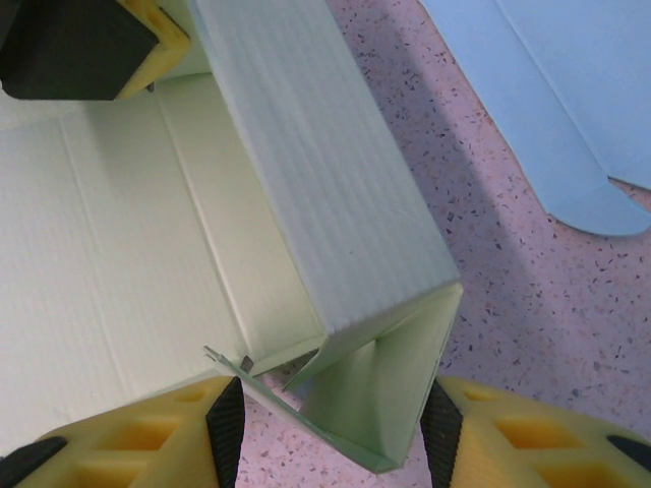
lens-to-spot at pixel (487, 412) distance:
7.0 cm.
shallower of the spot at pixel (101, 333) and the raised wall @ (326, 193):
The raised wall @ (326, 193).
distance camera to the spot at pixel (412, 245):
8.8 cm.
